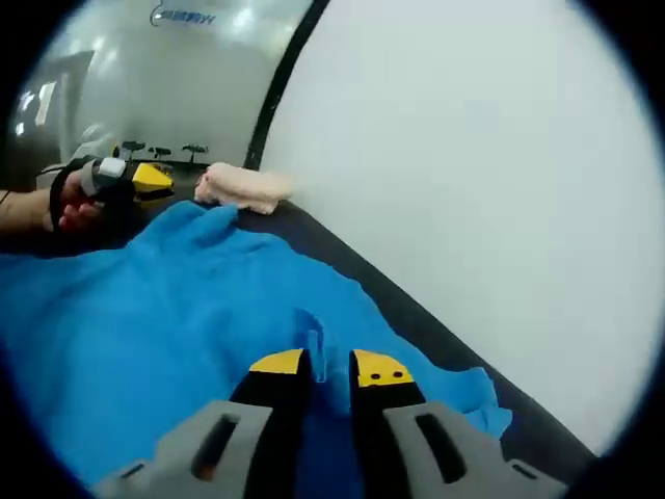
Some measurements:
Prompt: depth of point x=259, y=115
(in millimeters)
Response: Roughly 630 mm.

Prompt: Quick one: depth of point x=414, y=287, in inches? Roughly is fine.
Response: Roughly 12 in.

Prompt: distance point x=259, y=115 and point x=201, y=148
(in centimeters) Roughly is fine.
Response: Roughly 23 cm.

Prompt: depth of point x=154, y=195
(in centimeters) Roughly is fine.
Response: Roughly 19 cm.

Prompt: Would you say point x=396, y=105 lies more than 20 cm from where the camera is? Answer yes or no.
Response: Yes.

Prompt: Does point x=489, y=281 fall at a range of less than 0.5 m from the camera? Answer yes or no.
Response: Yes.

